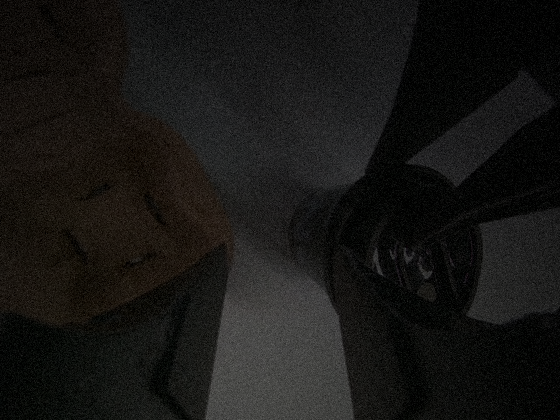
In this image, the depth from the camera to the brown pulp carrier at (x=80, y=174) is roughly 6.3 in.
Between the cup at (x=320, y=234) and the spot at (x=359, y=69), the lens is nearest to the cup at (x=320, y=234).
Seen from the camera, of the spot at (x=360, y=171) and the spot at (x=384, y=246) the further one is the spot at (x=360, y=171).
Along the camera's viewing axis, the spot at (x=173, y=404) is 3.1 in out.
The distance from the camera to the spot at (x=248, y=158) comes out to 9.2 in.
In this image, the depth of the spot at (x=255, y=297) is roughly 9.6 in.
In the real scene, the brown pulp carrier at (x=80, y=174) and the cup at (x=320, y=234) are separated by 4.6 in, point to point.
